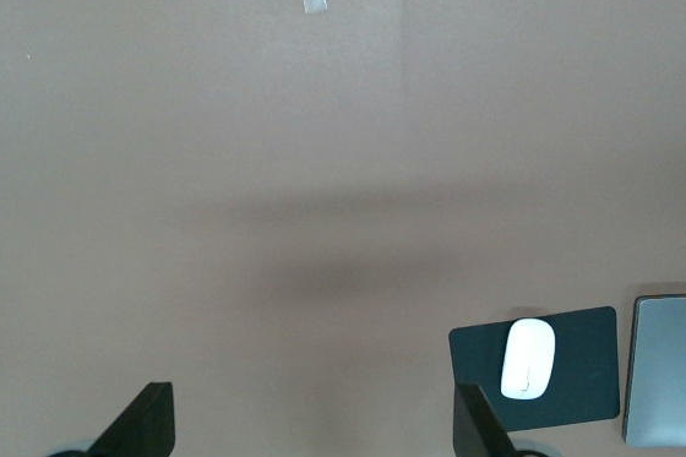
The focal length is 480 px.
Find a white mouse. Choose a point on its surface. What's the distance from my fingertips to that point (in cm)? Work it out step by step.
Where the fingertips would meet: at (314, 394), depth ≈ 16.4 cm
White mouse: at (529, 353), depth ≈ 57.9 cm
Ahead = object depth - fingertip depth = 57.9 - 16.4 = 41.5 cm
Right of the fingertips ≈ 23.8 cm
Down from the fingertips ≈ 10.8 cm
Total distance = √(ahead² + right² + down²) = √(41.5² + 23.8² + 10.8²) = 49.0 cm
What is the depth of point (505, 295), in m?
0.581
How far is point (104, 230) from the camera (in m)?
0.580
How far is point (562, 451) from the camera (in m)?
0.634
